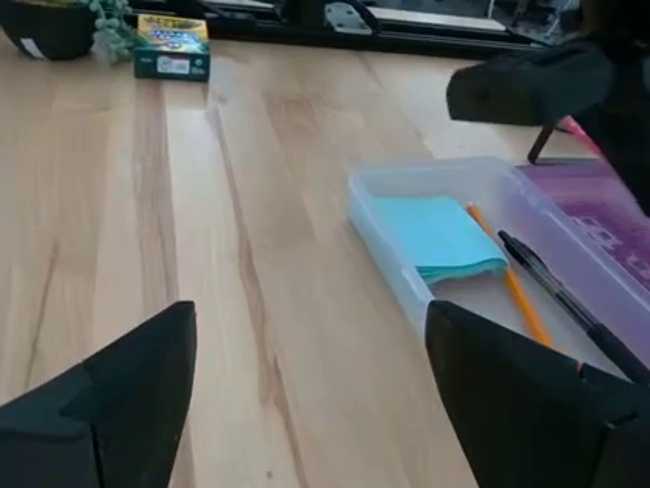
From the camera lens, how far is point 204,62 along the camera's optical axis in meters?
0.460

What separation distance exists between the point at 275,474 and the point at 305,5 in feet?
1.733

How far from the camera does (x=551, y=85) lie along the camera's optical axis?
186 mm

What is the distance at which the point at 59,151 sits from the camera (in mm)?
341

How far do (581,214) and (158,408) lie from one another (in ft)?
1.387

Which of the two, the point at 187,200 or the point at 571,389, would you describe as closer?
the point at 571,389

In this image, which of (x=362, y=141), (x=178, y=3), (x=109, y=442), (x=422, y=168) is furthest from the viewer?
(x=178, y=3)

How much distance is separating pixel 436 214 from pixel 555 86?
17.2 centimetres

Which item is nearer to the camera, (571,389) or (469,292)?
(571,389)

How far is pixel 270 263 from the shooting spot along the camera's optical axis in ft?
1.011

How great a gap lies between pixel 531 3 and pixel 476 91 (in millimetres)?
4062

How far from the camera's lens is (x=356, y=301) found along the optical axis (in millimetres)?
301

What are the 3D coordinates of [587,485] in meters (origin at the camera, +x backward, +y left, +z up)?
(-0.066, -0.032, -0.030)

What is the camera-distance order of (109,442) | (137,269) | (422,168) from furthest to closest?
(422,168), (137,269), (109,442)

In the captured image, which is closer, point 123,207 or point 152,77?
point 123,207

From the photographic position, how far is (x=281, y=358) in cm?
25.8

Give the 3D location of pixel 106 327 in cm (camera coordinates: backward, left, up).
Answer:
(-24.4, 11.3, -4.3)

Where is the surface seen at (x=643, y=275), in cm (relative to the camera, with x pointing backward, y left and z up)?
(-38.4, -22.6, -2.2)

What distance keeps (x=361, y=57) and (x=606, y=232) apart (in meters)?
0.340

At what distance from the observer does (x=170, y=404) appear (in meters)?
0.083

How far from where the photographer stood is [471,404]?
3.59 inches

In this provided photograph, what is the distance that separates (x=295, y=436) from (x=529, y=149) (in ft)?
1.290

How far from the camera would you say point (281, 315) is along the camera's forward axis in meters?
0.279
